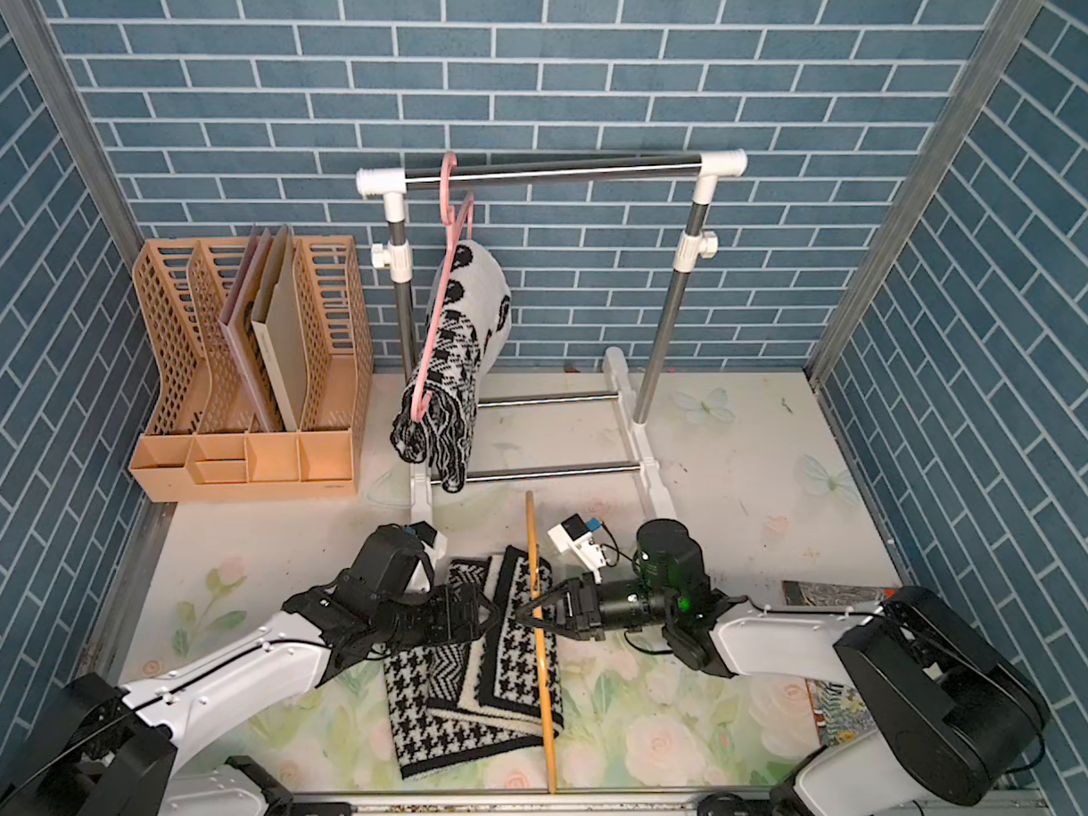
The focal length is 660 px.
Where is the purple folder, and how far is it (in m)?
(248, 349), 0.919 m
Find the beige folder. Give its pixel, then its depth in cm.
(279, 333), 89.4 cm
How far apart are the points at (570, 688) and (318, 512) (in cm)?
46.2
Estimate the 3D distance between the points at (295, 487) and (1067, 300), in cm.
102.1
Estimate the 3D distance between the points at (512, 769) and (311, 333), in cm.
72.9
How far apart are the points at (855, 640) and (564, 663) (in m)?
0.46
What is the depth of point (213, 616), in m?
0.92
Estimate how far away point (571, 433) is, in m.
1.14
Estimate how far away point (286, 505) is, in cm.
104.2
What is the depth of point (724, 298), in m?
1.15
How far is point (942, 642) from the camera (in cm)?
48.5
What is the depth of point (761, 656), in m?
0.62
